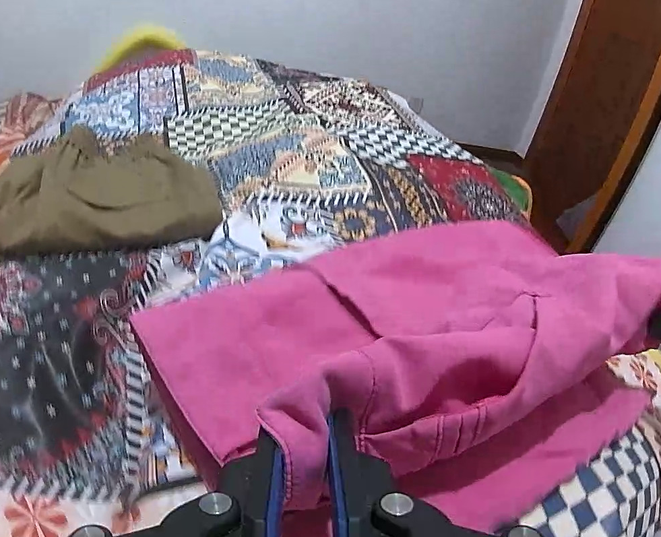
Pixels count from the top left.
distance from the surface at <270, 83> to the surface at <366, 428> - 748 mm.
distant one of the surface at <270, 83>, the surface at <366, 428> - The surface at <270, 83>.
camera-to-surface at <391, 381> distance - 125 mm.
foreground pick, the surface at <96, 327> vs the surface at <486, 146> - The surface at <96, 327>.
